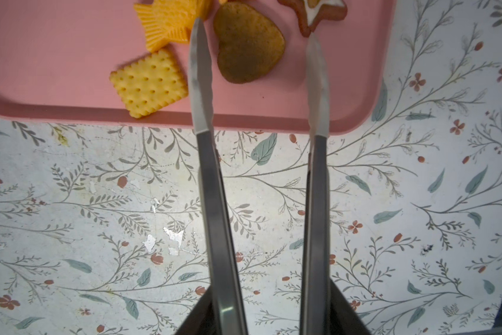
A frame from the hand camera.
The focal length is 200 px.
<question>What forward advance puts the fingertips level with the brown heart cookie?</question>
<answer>Still 10.2 cm.</answer>
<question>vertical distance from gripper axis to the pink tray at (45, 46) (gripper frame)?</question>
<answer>About 10.1 cm up.</answer>
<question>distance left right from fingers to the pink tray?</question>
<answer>16.4 cm to the left to line up with the pink tray.</answer>
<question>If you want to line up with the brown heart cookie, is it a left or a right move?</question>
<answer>Easy: left.</answer>
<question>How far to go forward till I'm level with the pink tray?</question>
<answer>9.9 cm in the pointing direction.</answer>
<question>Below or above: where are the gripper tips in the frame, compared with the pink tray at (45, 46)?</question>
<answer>In the frame, the gripper tips are below the pink tray at (45, 46).</answer>
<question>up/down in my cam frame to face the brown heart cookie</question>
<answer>Direction: up.</answer>
